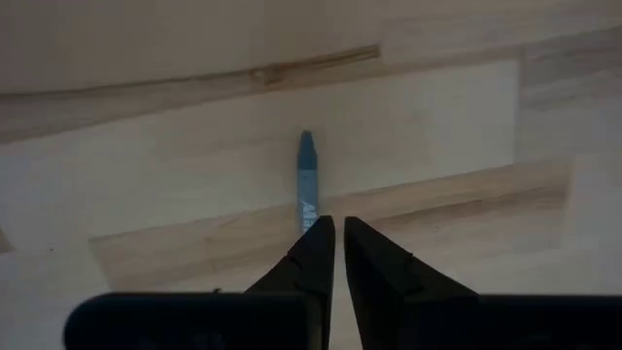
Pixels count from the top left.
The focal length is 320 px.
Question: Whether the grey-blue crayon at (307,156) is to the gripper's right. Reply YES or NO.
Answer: NO

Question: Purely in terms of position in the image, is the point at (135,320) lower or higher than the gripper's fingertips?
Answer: lower

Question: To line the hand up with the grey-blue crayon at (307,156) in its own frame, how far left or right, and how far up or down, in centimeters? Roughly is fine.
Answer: 1 cm to the left; 2 cm up

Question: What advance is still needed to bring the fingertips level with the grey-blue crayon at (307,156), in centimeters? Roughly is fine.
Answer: 2 cm

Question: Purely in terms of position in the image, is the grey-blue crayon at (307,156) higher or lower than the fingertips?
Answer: higher

